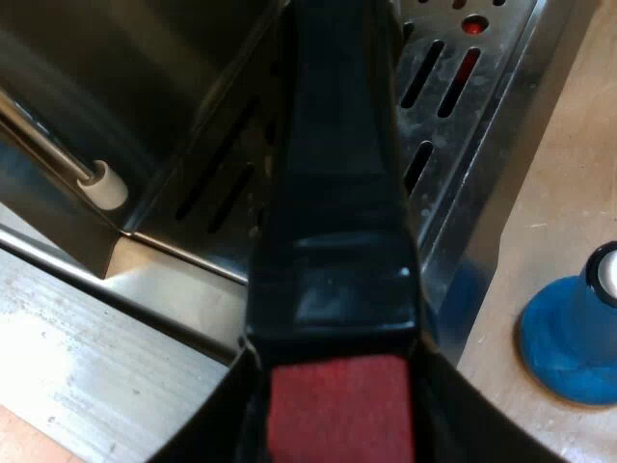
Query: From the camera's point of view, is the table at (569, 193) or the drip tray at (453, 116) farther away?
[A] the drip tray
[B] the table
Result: [B]
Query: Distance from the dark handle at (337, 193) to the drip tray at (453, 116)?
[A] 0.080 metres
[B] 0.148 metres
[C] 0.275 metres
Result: [B]
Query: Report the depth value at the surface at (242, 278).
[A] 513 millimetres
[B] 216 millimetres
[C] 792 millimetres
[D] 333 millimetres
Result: [B]
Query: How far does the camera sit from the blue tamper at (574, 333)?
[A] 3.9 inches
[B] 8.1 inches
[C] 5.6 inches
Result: [B]
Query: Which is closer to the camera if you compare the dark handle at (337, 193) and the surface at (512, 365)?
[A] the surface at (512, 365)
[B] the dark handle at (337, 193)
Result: [B]
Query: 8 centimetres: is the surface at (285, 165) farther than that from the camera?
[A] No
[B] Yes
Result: [B]
